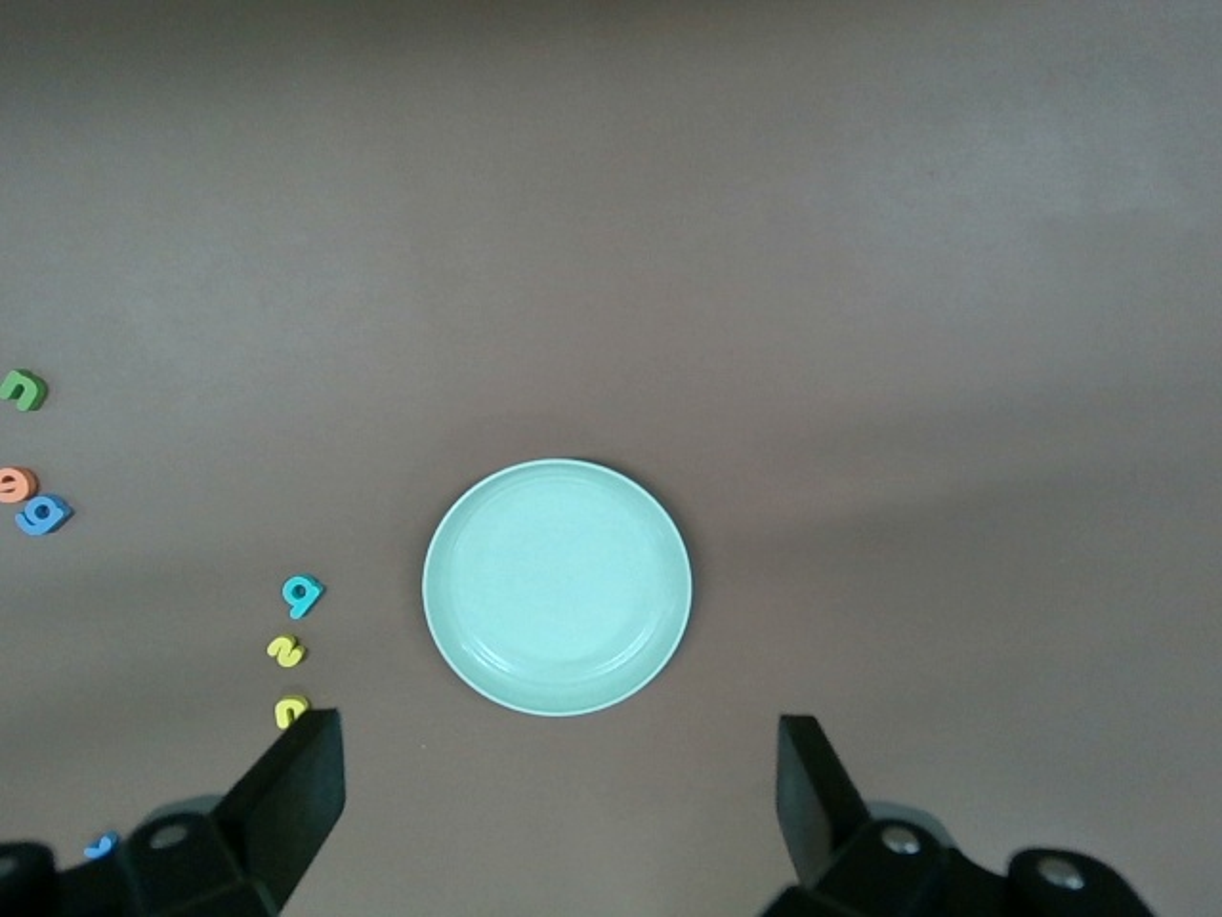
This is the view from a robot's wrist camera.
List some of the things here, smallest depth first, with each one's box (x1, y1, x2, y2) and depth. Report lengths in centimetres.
orange plastic letter: [0, 468, 38, 504]; 54.3 cm
blue plastic letter: [15, 495, 74, 537]; 55.3 cm
turquoise plate: [422, 458, 693, 716]; 56.7 cm
blue plastic letter: [283, 575, 325, 619]; 56.8 cm

